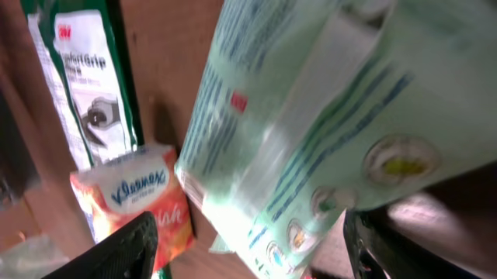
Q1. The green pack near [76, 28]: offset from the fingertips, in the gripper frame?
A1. left: 4.1 inches, up: 2.7 inches, forward: 3.8 inches

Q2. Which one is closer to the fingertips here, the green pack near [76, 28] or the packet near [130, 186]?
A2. packet

